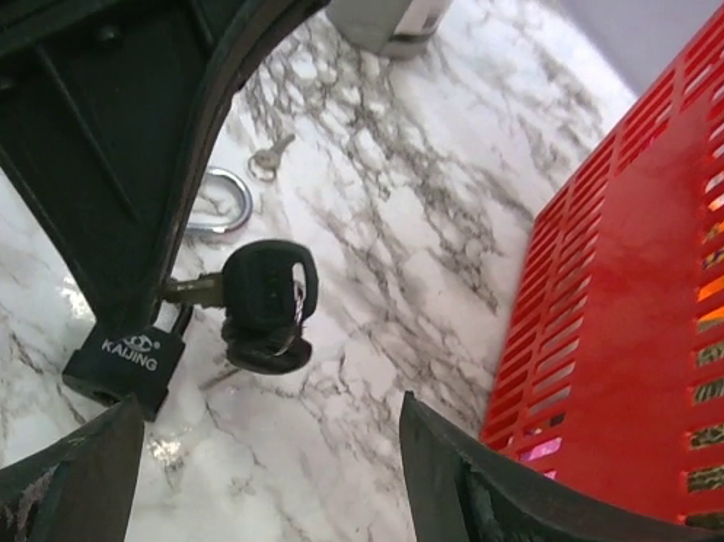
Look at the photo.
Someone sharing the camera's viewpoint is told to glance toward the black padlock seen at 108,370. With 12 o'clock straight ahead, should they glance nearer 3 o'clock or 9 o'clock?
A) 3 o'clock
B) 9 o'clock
B) 9 o'clock
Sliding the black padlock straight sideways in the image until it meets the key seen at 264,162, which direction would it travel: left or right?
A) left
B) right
B) right
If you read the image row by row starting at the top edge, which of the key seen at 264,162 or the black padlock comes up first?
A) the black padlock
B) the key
B) the key
